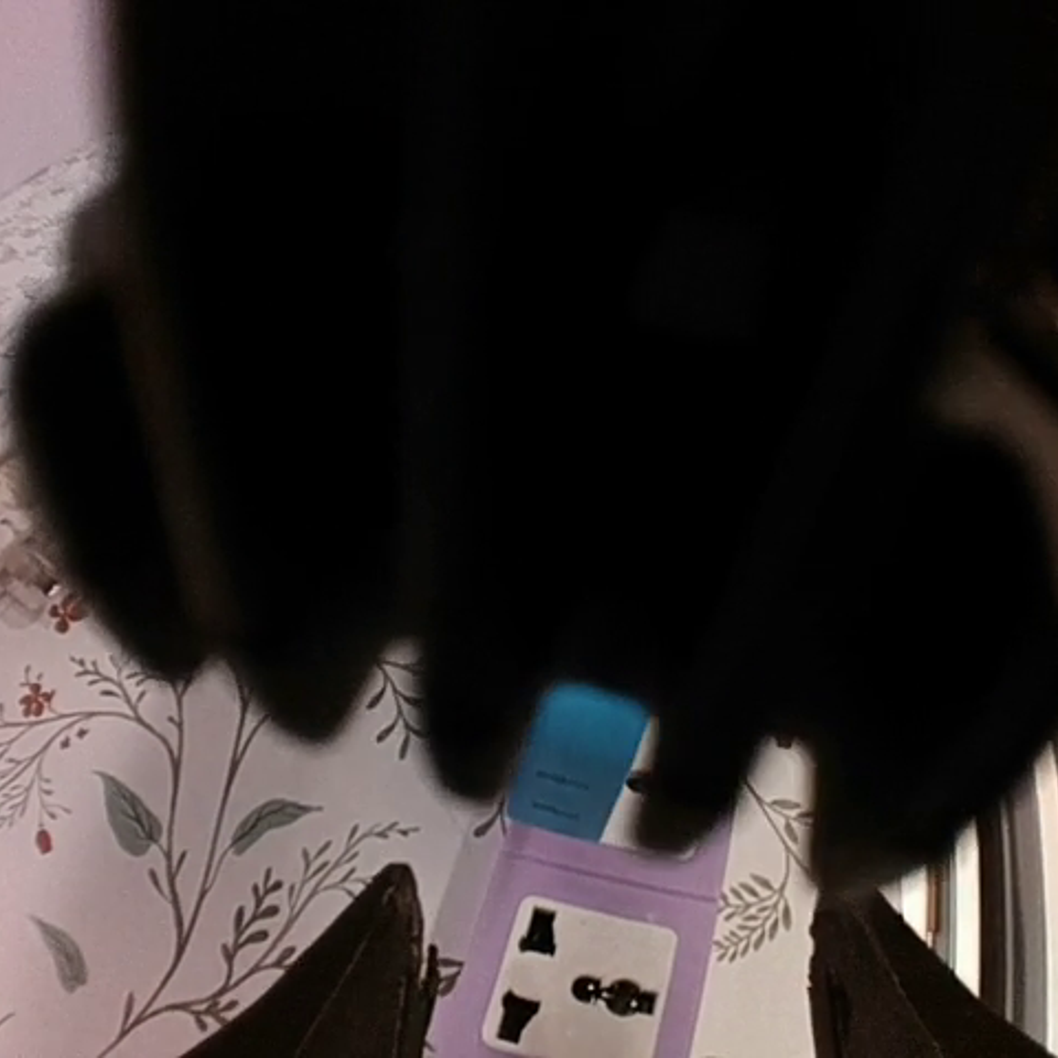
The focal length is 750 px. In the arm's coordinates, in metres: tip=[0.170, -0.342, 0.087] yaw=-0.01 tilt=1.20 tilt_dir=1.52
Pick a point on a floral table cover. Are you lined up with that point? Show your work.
Floral table cover: at (135, 854)
Going straight down, the gripper lands at: (594, 972)
Offset right in the image ≈ -0.124 m
Offset up in the image ≈ 0.020 m
Image right, in the arm's axes = (cos(yaw), sin(yaw)) = (cos(-0.01), sin(-0.01)) = (1.000, -0.010)
Image up, in the arm's axes = (-sin(yaw), cos(yaw)) = (0.010, 1.000)
Move = offset right · image right + offset up · image up = -0.124 · (1.000, -0.010) + 0.020 · (0.010, 1.000) = (-0.124, 0.021) m
Target = tip + move = (0.170, -0.342) + (-0.124, 0.021) = (0.046, -0.321) m
Distance to move = √((-0.124)² + 0.021²) = 0.126 m
Lined up (within 0.02 m)? 0.126 ≥ 0.02, so no
